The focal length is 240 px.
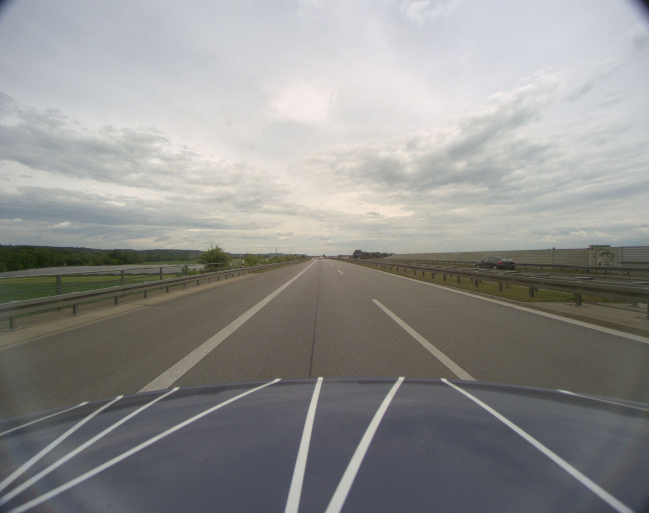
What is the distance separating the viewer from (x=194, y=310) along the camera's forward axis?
7909mm

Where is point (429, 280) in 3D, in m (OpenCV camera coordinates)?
(6.05, 1.40, 14.01)

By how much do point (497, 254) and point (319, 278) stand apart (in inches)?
1093

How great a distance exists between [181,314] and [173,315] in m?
0.23

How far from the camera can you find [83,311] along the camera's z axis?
24.6ft

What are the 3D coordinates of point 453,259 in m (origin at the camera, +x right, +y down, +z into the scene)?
(22.93, 0.50, 43.18)

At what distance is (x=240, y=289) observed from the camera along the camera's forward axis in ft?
42.1

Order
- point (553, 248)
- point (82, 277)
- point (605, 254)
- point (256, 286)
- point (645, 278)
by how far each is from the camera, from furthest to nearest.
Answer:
point (553, 248) → point (605, 254) → point (645, 278) → point (256, 286) → point (82, 277)

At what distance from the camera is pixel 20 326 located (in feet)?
19.4

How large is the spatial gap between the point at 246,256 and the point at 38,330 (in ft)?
134

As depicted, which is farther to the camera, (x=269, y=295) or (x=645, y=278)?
(x=645, y=278)

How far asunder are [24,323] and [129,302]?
9.46 feet

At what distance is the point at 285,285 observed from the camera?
13.8 m

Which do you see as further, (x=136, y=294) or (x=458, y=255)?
(x=458, y=255)

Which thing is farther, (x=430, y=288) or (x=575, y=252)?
(x=575, y=252)

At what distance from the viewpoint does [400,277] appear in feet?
53.3

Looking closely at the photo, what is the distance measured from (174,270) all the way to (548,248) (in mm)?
33443

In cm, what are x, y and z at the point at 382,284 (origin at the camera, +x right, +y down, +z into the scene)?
(311, 149, 1290)

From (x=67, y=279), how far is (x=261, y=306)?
5.83 metres

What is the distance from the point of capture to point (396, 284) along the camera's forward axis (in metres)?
12.9

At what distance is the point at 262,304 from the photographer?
27.7 feet

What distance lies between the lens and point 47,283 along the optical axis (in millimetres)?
6558

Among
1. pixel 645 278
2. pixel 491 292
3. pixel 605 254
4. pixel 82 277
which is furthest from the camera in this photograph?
pixel 605 254
